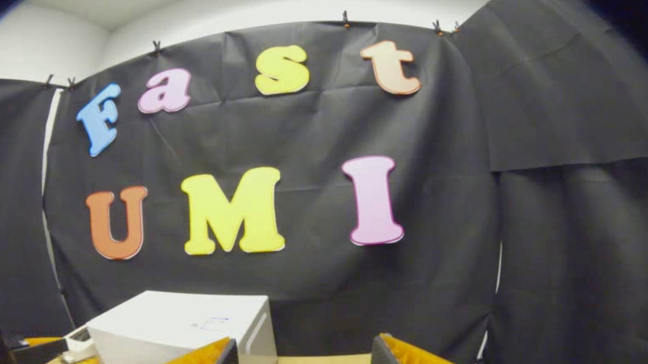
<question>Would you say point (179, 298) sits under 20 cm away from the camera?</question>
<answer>no</answer>
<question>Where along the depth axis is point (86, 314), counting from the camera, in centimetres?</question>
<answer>about 74.3 cm</answer>
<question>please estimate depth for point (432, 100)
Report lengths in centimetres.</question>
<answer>about 86.4 cm</answer>
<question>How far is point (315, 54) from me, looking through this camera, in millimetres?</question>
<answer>about 922 mm</answer>
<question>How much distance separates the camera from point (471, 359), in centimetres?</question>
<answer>about 74.4 cm</answer>
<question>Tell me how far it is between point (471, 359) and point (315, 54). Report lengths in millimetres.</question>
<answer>about 1459 mm</answer>
